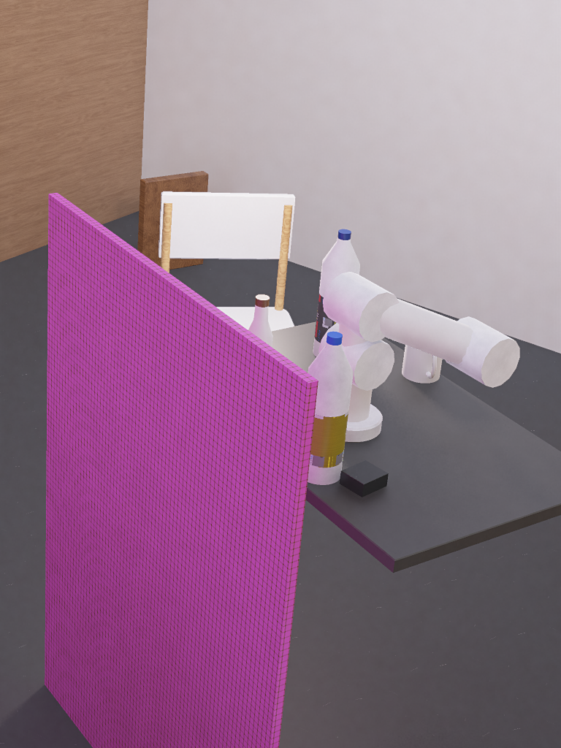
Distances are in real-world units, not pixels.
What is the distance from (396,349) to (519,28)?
7.365 feet

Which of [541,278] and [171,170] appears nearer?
[541,278]

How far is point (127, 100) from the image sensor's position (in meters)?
6.176

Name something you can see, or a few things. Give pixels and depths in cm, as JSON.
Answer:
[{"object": "box", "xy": [364, 478], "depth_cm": 272.4}]

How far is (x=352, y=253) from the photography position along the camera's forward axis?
10.367ft

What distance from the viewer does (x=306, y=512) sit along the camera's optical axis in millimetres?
4274

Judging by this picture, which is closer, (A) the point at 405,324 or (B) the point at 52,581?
(A) the point at 405,324

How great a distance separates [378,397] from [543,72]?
2.453 meters

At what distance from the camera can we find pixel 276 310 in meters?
4.489

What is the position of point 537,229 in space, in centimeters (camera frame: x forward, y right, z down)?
(535.4, 99.7, -56.3)

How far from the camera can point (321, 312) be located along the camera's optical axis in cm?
321.4

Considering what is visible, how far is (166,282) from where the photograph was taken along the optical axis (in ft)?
8.289

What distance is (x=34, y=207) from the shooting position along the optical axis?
5.894 metres

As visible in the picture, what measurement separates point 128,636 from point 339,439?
26.51 inches

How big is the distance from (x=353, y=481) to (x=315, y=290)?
3163 mm

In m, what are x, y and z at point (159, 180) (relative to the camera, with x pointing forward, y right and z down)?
(5.677, -0.498, -0.795)

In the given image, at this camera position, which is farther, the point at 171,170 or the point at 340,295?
the point at 171,170

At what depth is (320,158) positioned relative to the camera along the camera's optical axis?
5829 mm
